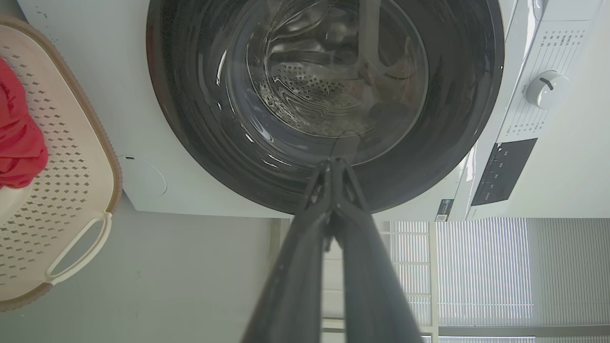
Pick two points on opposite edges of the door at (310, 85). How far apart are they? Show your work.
Real size ≈ 50.3 cm
Opposite edges: (153, 85), (499, 85)
Size in pixels = 499 - 153 = 346 px
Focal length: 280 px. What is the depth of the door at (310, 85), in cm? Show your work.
Distance = focal length · real size / size in pixels = 280 · 50.3 / 346 = 40.7 cm
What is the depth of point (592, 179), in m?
0.574
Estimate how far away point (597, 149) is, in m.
0.524
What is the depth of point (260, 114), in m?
0.507
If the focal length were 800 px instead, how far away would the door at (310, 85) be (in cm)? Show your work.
Distance = focal length · real size / size in pixels = 800 · 50.3 / 346 = 116.3 cm
